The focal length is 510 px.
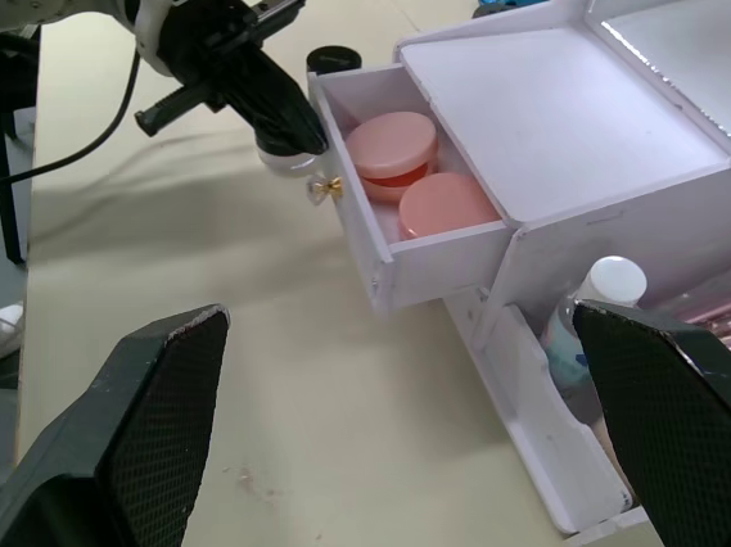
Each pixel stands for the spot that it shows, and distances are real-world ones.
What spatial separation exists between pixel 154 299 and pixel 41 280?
3.38 inches

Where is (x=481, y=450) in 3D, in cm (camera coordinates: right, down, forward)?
(6.5, 9.9, 28.4)

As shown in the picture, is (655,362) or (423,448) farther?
(423,448)

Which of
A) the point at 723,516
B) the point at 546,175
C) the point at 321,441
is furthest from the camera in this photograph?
the point at 321,441

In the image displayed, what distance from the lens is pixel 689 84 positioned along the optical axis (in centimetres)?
28.0

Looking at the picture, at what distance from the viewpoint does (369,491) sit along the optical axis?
0.885 feet

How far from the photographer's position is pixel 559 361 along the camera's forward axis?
24.7cm

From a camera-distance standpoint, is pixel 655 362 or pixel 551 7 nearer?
pixel 655 362

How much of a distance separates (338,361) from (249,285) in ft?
0.270

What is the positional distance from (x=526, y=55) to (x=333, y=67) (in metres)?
0.208

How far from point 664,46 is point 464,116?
144 millimetres

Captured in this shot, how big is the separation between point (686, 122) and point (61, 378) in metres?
0.387

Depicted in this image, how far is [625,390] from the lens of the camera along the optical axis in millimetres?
87

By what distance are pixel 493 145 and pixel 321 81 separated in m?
0.108

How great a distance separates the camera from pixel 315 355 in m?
0.314

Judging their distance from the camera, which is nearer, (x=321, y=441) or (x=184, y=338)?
(x=184, y=338)

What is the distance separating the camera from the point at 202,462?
0.272 feet

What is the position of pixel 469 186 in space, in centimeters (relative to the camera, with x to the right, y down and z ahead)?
(5.4, -4.5, 26.2)

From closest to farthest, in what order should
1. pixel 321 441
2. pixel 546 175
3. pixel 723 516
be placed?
1. pixel 723 516
2. pixel 546 175
3. pixel 321 441

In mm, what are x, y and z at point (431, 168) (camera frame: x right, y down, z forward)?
(37, -58, 284)

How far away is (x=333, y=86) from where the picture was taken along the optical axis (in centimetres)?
29.5

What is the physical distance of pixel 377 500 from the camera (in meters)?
0.267

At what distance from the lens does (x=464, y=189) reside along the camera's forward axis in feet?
0.856
